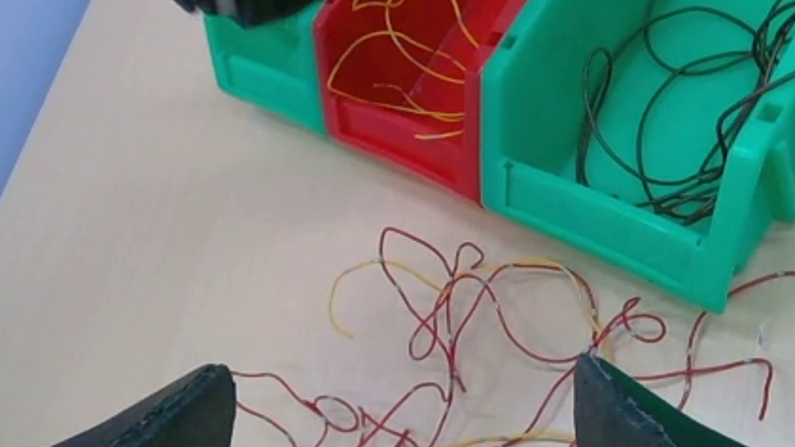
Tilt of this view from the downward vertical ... 43 degrees
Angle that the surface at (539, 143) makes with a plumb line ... 1 degree
